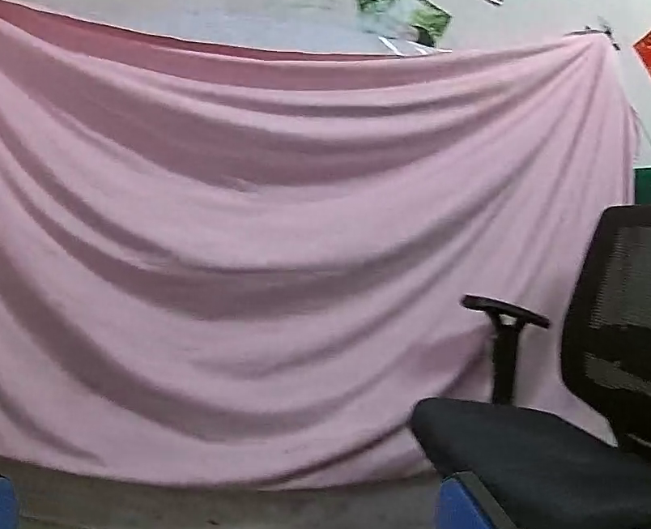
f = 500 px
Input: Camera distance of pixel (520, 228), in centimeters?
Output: 114.1 centimeters
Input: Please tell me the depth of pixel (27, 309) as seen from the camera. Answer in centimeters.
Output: 87.9 centimeters
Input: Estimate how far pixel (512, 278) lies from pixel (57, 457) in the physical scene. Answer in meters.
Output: 1.094 meters
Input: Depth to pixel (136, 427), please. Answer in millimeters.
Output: 935 millimeters
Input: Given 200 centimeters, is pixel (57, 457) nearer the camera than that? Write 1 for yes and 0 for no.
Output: 1
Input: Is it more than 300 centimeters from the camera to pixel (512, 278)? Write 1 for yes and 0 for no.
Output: 0
